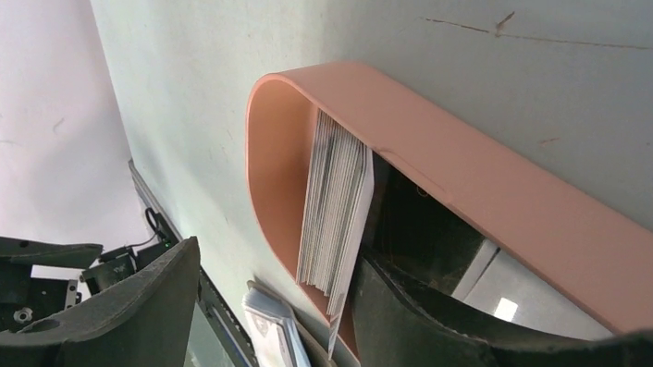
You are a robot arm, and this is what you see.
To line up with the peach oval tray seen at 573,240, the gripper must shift right.
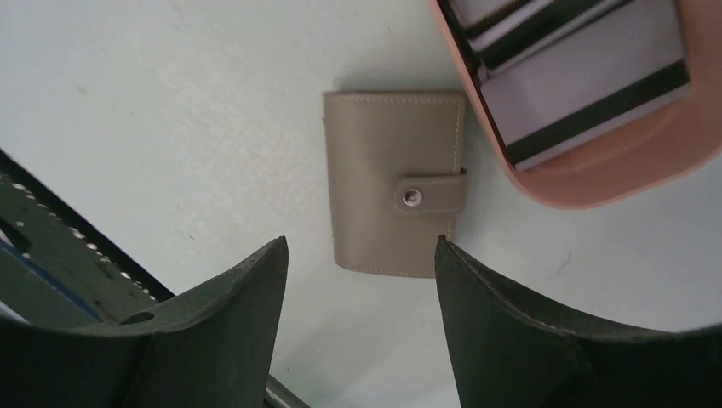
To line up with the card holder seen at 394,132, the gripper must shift right.
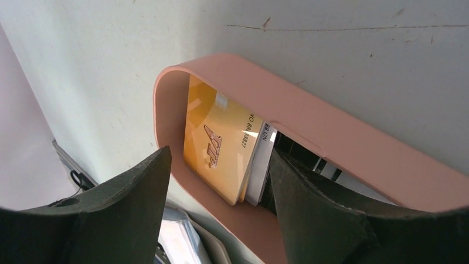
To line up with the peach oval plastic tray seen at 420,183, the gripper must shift right.
